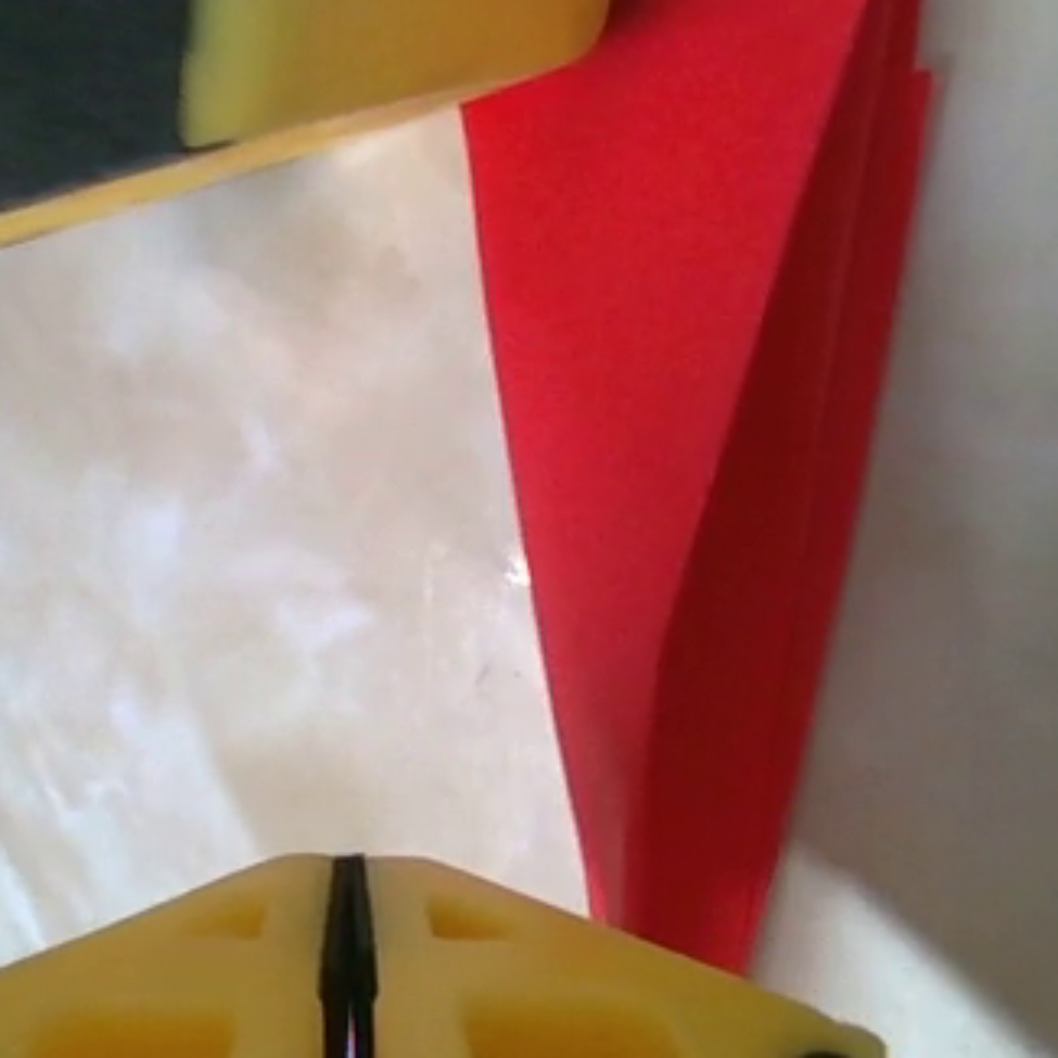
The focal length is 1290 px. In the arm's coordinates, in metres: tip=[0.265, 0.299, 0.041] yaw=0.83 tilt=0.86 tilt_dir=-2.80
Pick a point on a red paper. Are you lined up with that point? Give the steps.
Red paper: at (695, 193)
Spot straight below the gripper: (586, 809)
Offset right in the picture ~ 0.010 m
Offset up in the picture ~ 0.053 m
Picture right, in the arm's axes = (cos(yaw), sin(yaw)) = (cos(0.83), sin(0.83)) = (0.675, 0.738)
Picture up, in the arm's axes = (-sin(yaw), cos(yaw)) = (-0.738, 0.675)
Move = offset right * picture right + offset up * picture up = 0.010 * (0.675, 0.738) + 0.053 * (-0.738, 0.675) = (-0.032, 0.043) m
Goal = tip + move = (0.265, 0.299) + (-0.032, 0.043) = (0.233, 0.342) m
Length of the move = sqrt((-0.032)**2 + 0.043**2) = 0.054 m
Lined up (within 0.02 m)? 0.054 >= 0.02, so no
